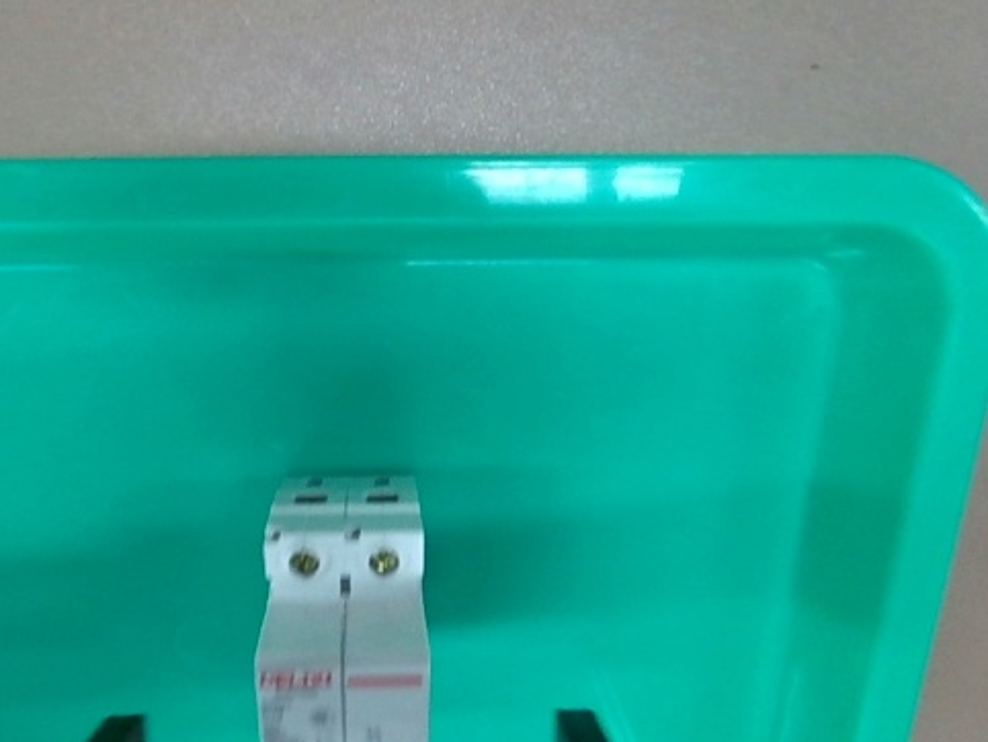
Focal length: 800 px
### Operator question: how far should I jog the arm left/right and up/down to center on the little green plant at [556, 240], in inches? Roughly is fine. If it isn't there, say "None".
None

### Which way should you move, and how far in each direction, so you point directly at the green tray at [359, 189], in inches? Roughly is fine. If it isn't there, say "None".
0 to the right; 4 up

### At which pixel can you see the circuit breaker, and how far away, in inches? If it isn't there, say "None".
[341, 671], 6 inches

